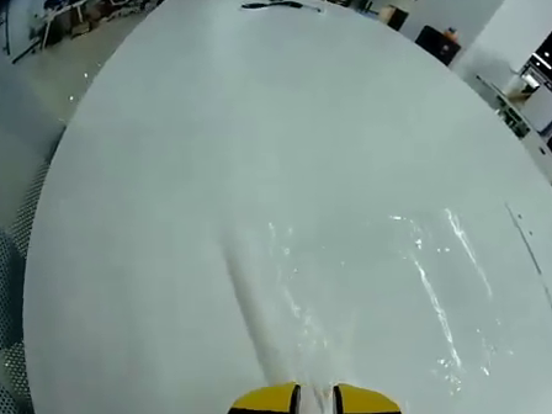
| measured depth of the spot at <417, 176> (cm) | 25.2 |
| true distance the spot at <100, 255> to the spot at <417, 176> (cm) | 29.6 |
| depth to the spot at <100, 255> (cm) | 14.2 |
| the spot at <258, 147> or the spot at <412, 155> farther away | spot at <412, 155> |
